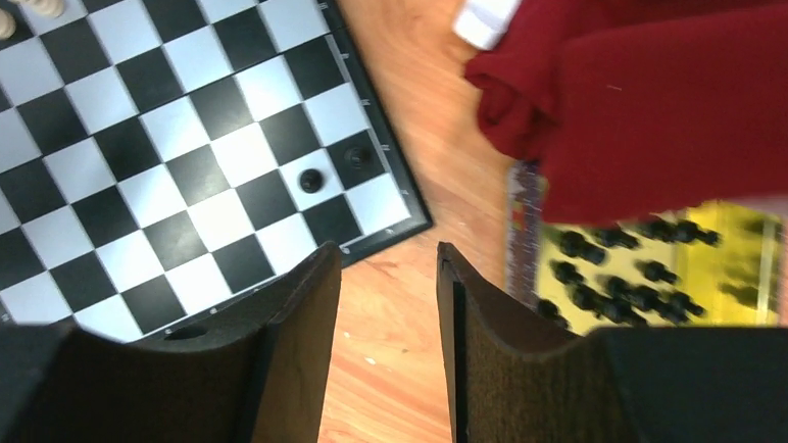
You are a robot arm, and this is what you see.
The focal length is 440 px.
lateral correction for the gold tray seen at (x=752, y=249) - Right
